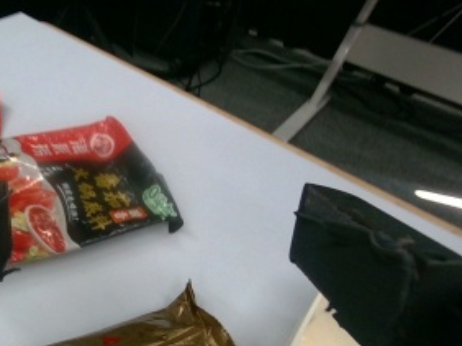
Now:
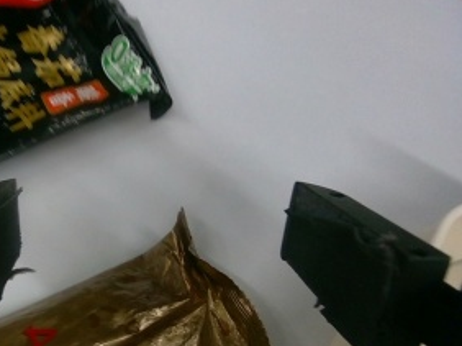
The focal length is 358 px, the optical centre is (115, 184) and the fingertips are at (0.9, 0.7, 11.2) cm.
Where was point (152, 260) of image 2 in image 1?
[170, 310]
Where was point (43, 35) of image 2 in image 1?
[108, 178]
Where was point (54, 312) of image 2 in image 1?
[117, 330]
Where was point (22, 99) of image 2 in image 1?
[97, 212]
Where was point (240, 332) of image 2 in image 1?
out of view
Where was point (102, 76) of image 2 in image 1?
[143, 204]
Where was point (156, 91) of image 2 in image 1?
[175, 216]
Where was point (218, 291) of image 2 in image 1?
[209, 328]
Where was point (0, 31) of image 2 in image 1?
[85, 174]
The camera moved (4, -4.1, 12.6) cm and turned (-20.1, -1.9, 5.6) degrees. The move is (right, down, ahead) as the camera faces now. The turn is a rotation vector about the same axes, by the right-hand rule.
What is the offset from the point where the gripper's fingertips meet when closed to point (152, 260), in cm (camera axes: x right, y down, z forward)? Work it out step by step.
Match in image 1: (170, 310)
Lens distortion: small
Without the rotation = (170, 310) rotated by (20.1, 1.9, -5.6) degrees = (184, 174)
Parallax in y = 174 − 260 = -86 px
Pixels from centre = 174 − 184 = -10 px
Depth = (focal length × move down − pixels from centre × move ahead) ÷ parallax = (358 × (-4.1) − (-10) × 12.6) ÷ (-86) = (-1467.8 − (-126)) ÷ (-86) = -1341.8 ÷ (-86) = 15.6 cm
Right of the camera = (x − centre x) × depth ÷ focal length = (152 − 115) × 15.6 ÷ 358 = 1.6 cm
Down from the camera = (y − centre y) × depth ÷ focal length = (260 − 184) × 15.6 ÷ 358 = 3.3 cm
Offset = (right, down, depth) − fingertips = (1.6, 3.3, 15.6) − (0.9, 0.7, 11.2) = (0.7, 2.6, 4.4) cm
Is that point where the fingertips would close? no
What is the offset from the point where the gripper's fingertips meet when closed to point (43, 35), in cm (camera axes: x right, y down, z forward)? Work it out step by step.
Match in image 1: (108, 178)
Lens distortion: small
Without the rotation = (108, 178) rotated by (20.1, 1.9, -5.6) degrees = (113, 47)
Parallax in x = 113 − 43 = 70 px
Pixels from centre = 113 − 115 = -2 px
Depth = (focal length × move right − pixels from centre × move ahead) ÷ parallax = (358 × 4 − (-2) × 12.6) ÷ 70 = (1432 − (-25.2)) ÷ 70 = 1457.2 ÷ 70 = 20.8 cm
Right of the camera = (x − centre x) × depth ÷ focal length = (43 − 115) × 20.8 ÷ 358 = -4.2 cm
Down from the camera = (y − centre y) × depth ÷ focal length = (35 − 184) × 20.8 ÷ 358 = -8.7 cm
Offset = (right, down, depth) − fingertips = (-4.2, -8.7, 20.8) − (0.9, 0.7, 11.2) = (-5.1, -9.4, 9.6) cm
Is that point where the fingertips would close? no
